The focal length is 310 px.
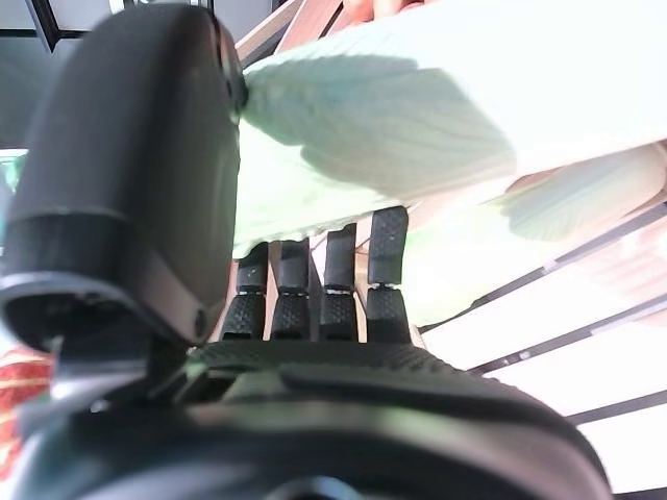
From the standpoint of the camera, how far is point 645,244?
26.7cm

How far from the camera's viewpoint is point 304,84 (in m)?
0.099

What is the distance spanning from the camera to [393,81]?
96mm

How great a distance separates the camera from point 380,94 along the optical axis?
97 mm

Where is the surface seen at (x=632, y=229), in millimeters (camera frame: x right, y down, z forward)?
(286, -19, 275)

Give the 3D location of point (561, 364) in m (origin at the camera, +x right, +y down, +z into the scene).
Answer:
(0.245, 0.109, 0.304)

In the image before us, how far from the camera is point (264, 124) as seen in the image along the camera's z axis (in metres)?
0.103

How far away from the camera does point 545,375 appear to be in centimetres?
31.2

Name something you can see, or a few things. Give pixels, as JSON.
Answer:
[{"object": "leaves", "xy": [417, 114]}]

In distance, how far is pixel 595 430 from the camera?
0.278 metres

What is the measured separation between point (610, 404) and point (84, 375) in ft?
1.285

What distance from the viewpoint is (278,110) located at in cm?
10.2
